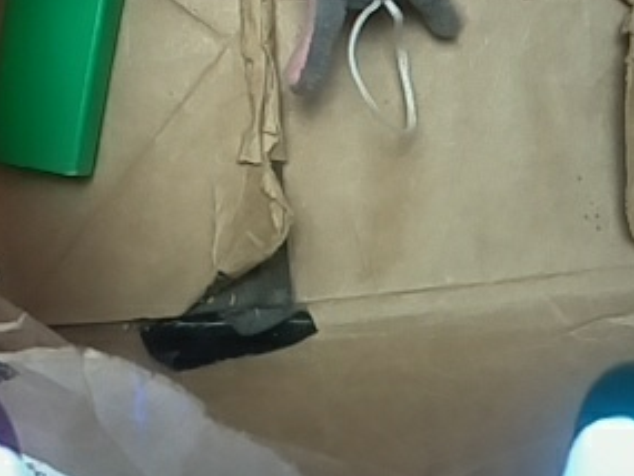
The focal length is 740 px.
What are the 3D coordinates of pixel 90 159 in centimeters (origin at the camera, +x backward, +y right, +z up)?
(-21.5, -6.7, 2.3)

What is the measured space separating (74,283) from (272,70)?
0.089 m

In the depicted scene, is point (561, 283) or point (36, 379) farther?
point (561, 283)

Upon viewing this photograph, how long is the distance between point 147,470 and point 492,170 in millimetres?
151

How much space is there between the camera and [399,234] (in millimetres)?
224

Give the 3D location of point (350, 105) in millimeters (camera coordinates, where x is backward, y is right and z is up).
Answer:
(-219, 10, 39)

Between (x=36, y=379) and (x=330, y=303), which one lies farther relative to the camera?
(x=330, y=303)

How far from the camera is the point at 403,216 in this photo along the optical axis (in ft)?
0.734

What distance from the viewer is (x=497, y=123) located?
0.726 ft

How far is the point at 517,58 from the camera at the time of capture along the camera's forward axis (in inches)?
8.63

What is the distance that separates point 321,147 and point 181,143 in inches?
1.66

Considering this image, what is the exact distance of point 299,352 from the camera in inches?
8.76

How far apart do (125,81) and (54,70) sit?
21mm

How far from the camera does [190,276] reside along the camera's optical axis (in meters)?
0.222

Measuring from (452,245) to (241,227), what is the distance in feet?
0.209

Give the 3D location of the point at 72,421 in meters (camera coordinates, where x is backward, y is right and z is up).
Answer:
(-0.103, -0.034, -0.026)

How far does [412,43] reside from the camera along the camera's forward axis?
0.218 m

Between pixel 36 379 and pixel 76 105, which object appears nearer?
pixel 36 379

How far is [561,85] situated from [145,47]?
0.125m

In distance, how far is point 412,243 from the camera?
0.736 ft

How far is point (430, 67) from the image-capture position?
21.9 centimetres
